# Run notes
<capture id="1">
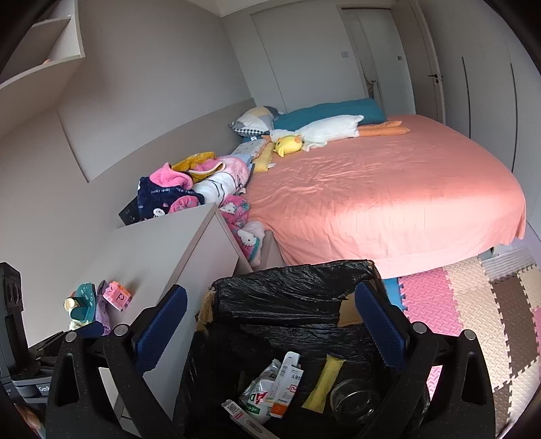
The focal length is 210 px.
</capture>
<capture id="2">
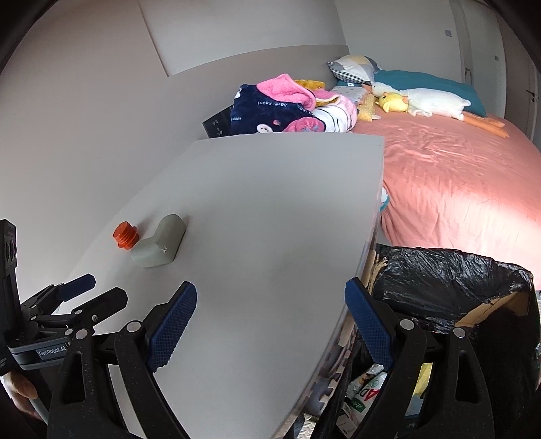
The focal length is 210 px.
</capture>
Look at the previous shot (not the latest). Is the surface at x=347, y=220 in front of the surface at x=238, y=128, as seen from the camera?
Yes

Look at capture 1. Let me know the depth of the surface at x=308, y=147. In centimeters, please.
138.7 cm

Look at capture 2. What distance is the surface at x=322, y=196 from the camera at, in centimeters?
23.5 cm

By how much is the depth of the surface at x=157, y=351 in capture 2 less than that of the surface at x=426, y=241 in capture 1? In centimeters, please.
66.5 cm

